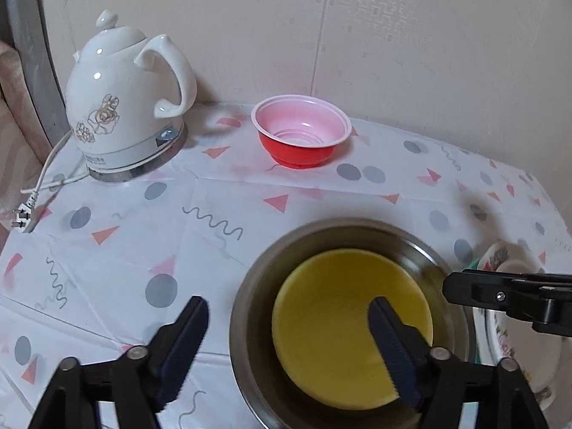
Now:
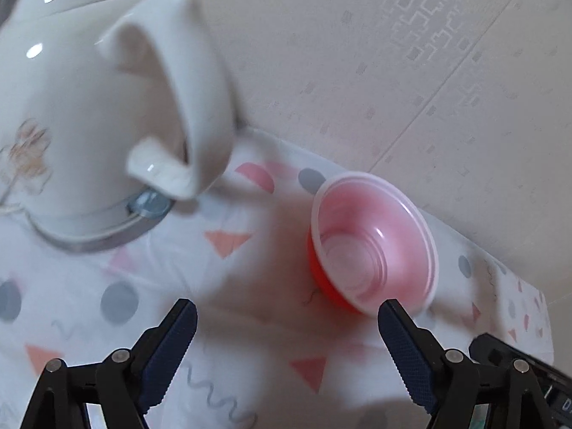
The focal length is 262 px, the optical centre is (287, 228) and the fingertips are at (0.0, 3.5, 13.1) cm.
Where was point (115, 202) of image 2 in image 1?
[150, 135]
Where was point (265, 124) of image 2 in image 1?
[228, 98]
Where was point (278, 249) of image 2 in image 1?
[247, 148]
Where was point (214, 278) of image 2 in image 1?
[210, 168]
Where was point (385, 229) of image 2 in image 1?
[312, 121]
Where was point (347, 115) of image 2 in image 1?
[272, 73]
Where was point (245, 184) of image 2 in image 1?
[222, 126]
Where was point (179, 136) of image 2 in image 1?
[176, 94]
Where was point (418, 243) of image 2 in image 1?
[334, 118]
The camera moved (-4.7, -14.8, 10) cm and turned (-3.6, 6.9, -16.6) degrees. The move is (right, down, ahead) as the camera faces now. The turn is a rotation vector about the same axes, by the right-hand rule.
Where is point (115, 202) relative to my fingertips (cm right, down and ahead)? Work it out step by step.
Same point in image 1: (150, 135)
Lens distortion: too large to triangulate
Estimated depth ~ 12.4 cm
Right of the camera ~ -9.7 cm
Down from the camera ~ -1.4 cm
Offset = (right, down, depth) - fingertips = (-9.7, -1.4, 12.4) - (0.0, 3.5, 13.1) = (-9.7, -4.9, -0.7) cm
Between the fingers? no
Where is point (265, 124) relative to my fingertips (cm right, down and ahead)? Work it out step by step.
Same point in image 1: (228, 98)
Lens distortion: too large to triangulate
Estimated depth ~ 24.7 cm
Right of the camera ~ -2.2 cm
Down from the camera ~ -10.4 cm
Offset = (right, down, depth) - fingertips = (-2.2, -10.4, 24.7) - (0.0, 3.5, 13.1) = (-2.2, -13.9, 11.6) cm
Between the fingers? no
